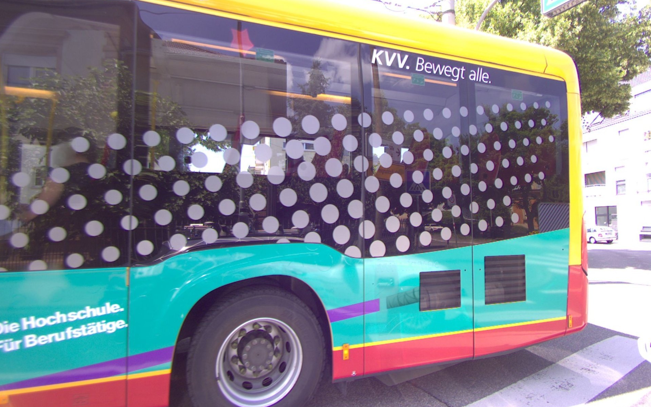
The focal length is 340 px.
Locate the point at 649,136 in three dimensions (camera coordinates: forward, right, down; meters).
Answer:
(26.85, 26.08, -5.20)

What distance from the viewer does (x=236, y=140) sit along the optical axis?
2300 millimetres

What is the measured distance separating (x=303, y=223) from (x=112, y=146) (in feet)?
4.23

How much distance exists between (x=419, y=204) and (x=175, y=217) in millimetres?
1798

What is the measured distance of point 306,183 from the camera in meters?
2.41

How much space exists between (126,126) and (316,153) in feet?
4.69

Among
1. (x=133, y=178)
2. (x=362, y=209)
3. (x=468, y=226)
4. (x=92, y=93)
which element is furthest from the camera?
(x=92, y=93)

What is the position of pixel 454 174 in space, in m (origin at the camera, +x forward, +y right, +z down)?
(3.14, 1.21, -0.26)

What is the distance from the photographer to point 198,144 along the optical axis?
216 cm

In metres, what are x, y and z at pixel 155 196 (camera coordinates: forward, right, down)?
(2.08, -1.04, -0.04)

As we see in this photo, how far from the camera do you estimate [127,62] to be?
2.11 meters

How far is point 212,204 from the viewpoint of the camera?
2.20 metres

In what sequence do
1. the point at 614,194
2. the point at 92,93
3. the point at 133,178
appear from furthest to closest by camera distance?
the point at 614,194 → the point at 92,93 → the point at 133,178

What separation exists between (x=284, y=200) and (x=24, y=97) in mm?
3243

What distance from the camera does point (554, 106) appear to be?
3.29m

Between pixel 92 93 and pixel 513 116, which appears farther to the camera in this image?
pixel 92 93

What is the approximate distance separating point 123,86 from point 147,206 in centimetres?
72

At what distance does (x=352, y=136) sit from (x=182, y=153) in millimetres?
1195

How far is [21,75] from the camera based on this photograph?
3.33 meters

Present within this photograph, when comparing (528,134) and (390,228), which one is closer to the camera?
(390,228)

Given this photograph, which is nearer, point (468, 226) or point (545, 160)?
point (468, 226)

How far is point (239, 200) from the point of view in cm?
226

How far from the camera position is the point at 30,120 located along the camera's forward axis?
3834 millimetres
